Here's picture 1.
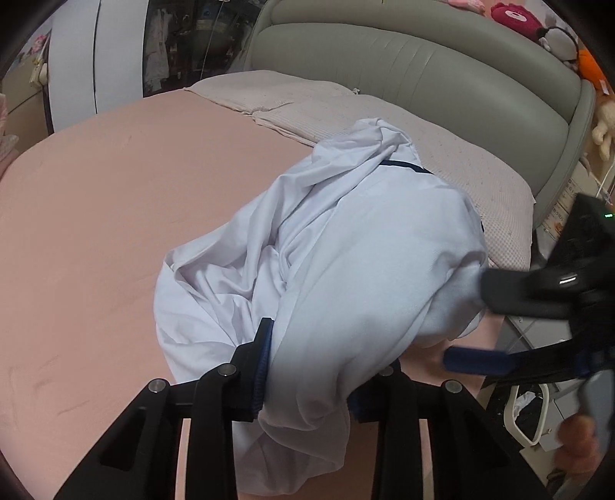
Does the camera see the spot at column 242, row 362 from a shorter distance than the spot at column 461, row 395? no
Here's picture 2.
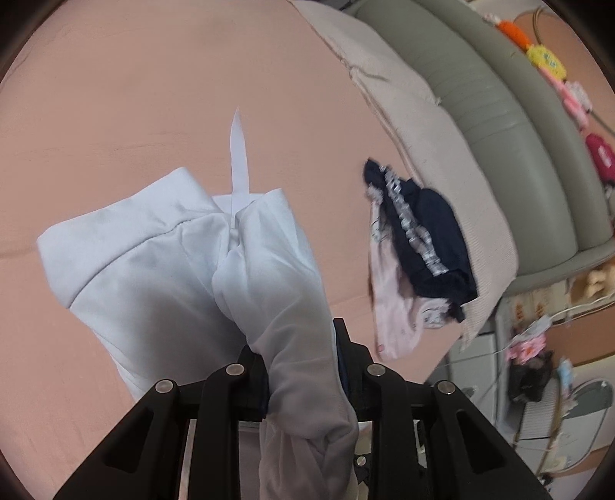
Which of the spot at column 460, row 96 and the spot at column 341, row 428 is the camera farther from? the spot at column 460, row 96
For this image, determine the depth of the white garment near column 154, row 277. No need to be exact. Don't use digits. six inches
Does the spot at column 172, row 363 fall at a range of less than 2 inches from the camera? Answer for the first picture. no
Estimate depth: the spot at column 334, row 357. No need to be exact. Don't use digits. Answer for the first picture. three inches
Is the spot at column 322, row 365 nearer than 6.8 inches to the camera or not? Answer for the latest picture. yes
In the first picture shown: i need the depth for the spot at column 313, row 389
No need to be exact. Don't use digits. three inches
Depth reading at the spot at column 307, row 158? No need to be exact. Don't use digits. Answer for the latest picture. eleven inches
